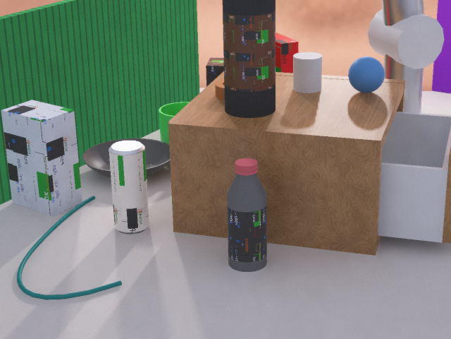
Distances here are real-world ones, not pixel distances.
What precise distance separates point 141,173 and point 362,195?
0.325 meters

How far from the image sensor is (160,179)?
1534mm

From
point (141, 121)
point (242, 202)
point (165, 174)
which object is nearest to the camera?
point (242, 202)

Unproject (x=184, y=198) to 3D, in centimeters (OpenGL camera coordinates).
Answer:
(-6.0, -4.2, -131.2)

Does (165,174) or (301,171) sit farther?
(165,174)

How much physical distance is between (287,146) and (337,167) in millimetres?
76

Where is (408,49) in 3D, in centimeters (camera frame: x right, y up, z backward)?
(32.6, 21.4, -157.4)

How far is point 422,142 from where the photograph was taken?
1445 millimetres

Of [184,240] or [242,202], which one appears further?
[184,240]

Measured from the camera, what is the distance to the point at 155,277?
1.207m

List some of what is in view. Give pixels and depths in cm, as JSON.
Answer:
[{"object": "can", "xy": [129, 186], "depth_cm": 130.2}, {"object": "bottle", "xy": [246, 219], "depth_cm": 118.7}]

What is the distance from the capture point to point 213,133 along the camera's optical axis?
4.130 feet

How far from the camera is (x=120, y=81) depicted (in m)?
1.961

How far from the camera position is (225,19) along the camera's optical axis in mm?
1259

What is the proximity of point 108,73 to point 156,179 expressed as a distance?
1.541 feet

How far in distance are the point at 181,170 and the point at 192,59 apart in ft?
3.025

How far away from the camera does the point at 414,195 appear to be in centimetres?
123.5

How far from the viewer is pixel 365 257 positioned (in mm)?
1250
